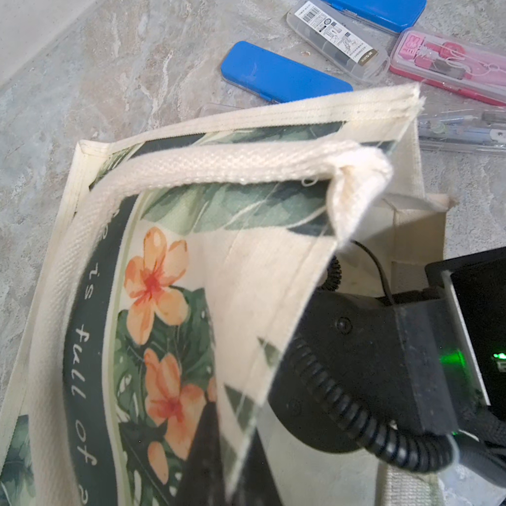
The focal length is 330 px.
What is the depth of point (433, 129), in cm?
34.9
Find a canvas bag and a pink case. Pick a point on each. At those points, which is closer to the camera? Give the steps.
Canvas bag: at (219, 211), depth: about 11.0 cm
Pink case: at (494, 78), depth: about 34.8 cm
Depths: 11.0 < 34.8
Closer: canvas bag
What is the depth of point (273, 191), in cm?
10.0
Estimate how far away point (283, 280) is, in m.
0.085
